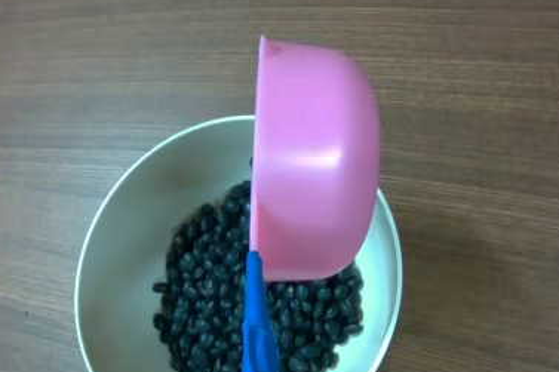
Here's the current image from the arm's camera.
1. The pink scoop — real length?
a. 9.7 cm
b. 6.2 cm
b.
